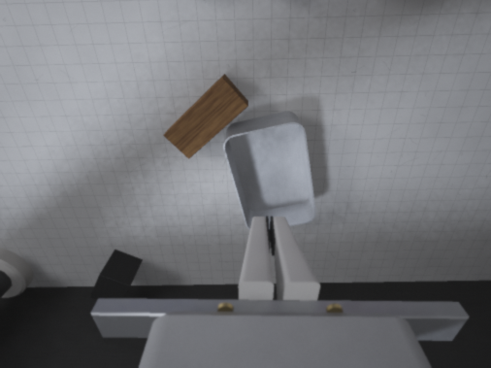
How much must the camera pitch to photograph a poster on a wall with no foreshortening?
60 degrees.
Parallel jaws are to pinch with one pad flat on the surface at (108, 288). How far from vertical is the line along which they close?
0 degrees.
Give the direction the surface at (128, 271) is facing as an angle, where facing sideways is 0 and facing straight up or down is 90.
0 degrees.
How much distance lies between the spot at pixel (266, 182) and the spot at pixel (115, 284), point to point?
0.24 m.
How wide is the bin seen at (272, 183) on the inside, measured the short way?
0.08 m.
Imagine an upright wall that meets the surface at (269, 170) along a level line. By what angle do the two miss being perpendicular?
0 degrees.
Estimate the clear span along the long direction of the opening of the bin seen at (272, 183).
0.12 m.
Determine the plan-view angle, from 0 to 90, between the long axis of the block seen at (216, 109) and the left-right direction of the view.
42 degrees.
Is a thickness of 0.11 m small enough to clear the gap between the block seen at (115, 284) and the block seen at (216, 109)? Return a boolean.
True
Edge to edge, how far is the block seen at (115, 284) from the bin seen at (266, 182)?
0.18 m.
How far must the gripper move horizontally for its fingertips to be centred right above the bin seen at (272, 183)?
0.06 m.
